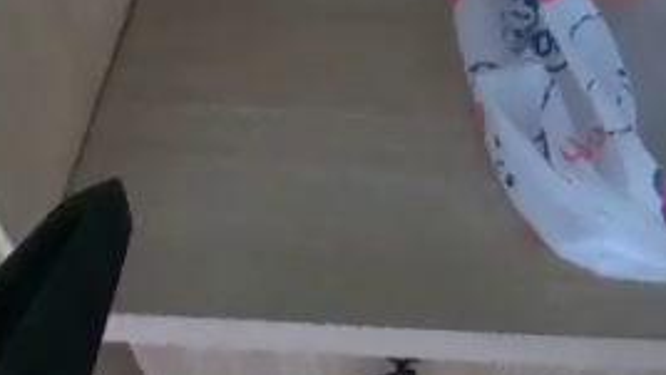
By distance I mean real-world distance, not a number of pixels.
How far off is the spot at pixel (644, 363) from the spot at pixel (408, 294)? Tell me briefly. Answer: About 111 millimeters.
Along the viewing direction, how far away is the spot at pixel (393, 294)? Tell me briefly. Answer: Maybe 376 millimeters.
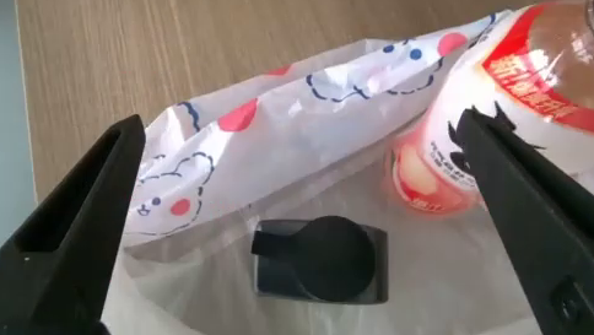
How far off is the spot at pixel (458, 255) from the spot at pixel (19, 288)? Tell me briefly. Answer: About 269 millimeters.
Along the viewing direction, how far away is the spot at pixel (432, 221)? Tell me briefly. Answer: Maybe 289 millimeters.
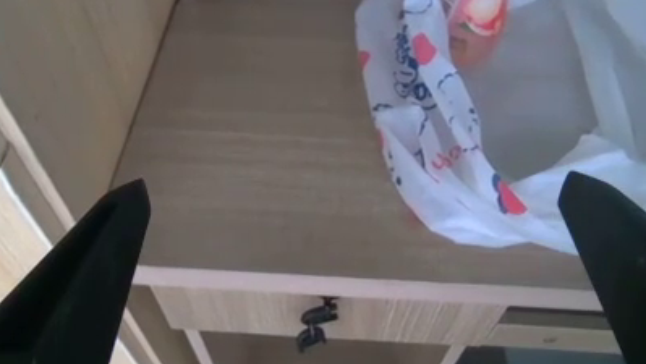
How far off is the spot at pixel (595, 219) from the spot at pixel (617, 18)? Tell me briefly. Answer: About 413 millimeters.
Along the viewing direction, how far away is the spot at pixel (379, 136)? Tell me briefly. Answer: Maybe 445 millimeters.
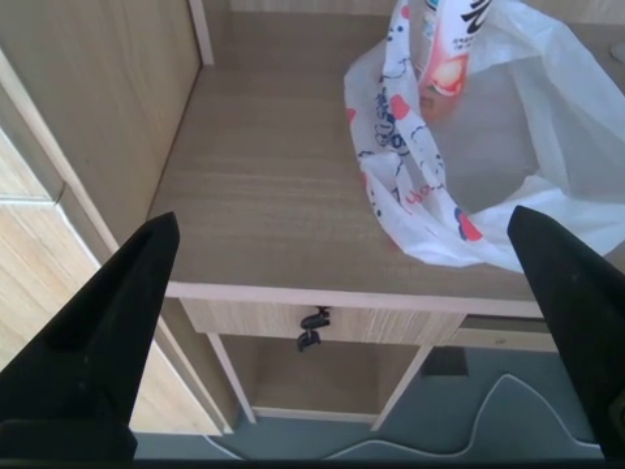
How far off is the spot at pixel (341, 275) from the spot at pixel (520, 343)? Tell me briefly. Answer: About 248 millimeters.
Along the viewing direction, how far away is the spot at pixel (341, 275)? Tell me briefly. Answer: Maybe 378 millimeters.
